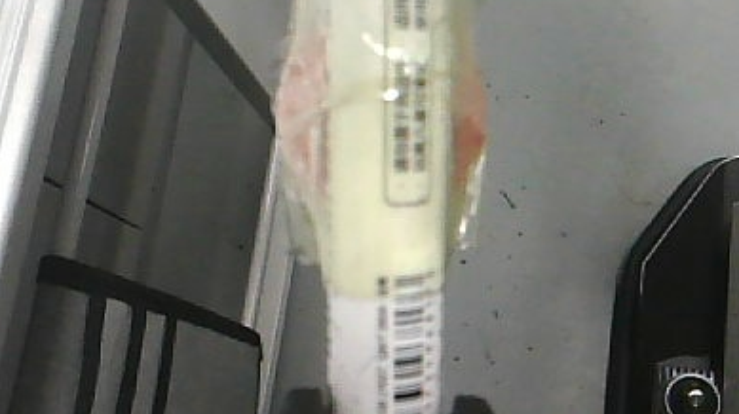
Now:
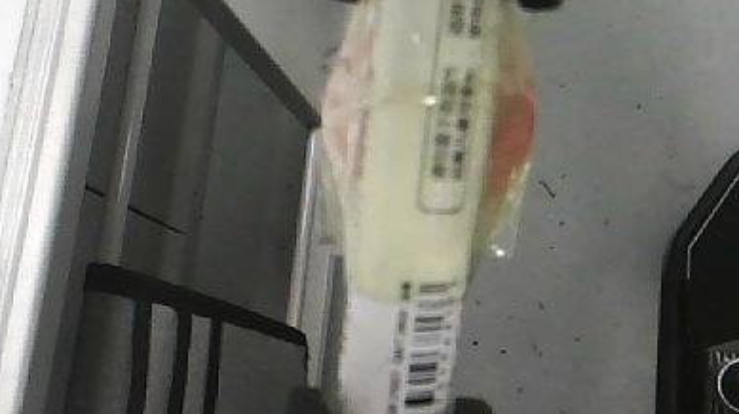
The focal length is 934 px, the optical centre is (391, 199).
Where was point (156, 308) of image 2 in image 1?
[110, 303]
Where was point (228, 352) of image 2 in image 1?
[182, 350]
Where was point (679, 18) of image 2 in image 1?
[643, 36]
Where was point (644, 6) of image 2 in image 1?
[610, 23]
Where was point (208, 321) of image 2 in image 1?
[162, 319]
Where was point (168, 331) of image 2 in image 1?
[121, 327]
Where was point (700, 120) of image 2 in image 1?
[659, 138]
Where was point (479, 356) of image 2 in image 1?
hidden
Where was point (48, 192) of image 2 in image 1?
[6, 182]
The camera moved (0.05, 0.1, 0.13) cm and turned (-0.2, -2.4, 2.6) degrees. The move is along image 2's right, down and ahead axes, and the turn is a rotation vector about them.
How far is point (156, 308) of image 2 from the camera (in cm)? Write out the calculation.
Match in image 1: (110, 303)
Lens distortion: small
With the camera's turn undone = (110, 303) rotated by (0.2, 2.4, -2.6) degrees = (157, 310)
Disparity in y = 310 − 308 = 2 px, too small to triangulate
Depth ≈ 42.7 cm
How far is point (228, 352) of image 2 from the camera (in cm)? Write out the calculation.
Match in image 1: (182, 350)
Lens distortion: small
With the camera's turn undone = (182, 350) rotated by (0.2, 2.4, -2.6) degrees = (230, 354)
Disparity in x = 230 − 228 = 2 px, too small to triangulate
Depth ≈ 50.5 cm
